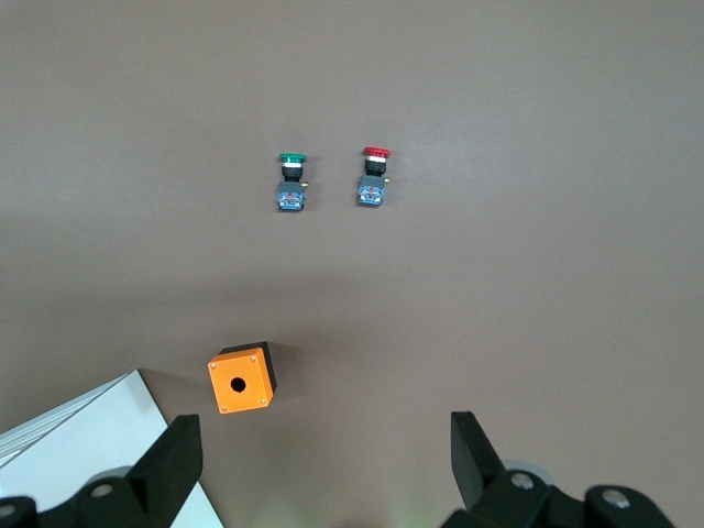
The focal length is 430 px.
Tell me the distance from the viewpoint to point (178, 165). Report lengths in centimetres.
~61.7 centimetres
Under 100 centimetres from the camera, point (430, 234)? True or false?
True
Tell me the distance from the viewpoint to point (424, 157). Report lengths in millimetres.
~607 millimetres
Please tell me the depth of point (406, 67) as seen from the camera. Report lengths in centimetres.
~58.9 centimetres
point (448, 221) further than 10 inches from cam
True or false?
True
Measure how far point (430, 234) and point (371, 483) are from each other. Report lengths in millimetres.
~409 millimetres
